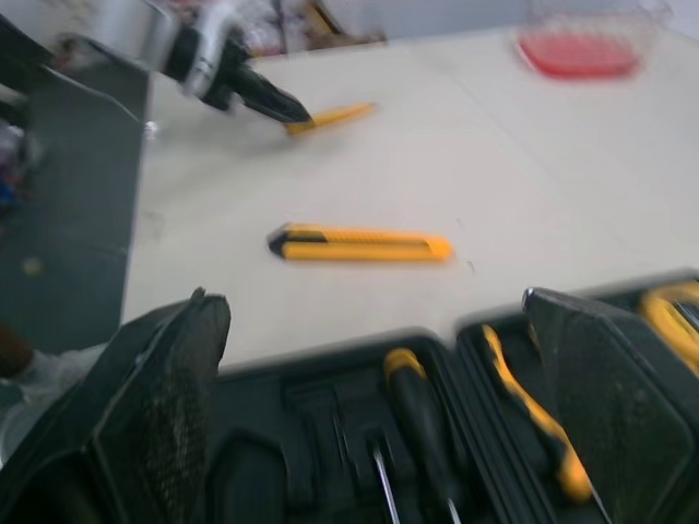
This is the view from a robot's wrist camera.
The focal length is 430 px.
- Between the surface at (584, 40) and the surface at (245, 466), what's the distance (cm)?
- 65 centimetres
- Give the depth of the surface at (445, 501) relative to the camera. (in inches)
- 8 inches
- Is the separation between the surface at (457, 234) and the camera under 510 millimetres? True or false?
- true
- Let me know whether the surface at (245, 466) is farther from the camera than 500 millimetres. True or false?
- false
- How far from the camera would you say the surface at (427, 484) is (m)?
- 0.21 metres
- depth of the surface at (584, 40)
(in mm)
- 572 millimetres
